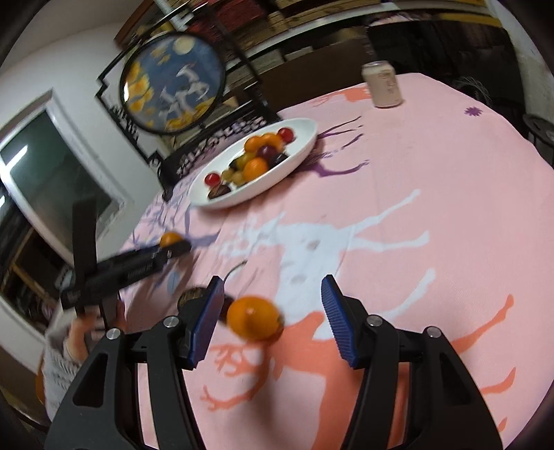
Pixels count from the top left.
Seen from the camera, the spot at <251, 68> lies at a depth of 431 mm.
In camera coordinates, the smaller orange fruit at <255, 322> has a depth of 138 mm.
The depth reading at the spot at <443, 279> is 109 mm.
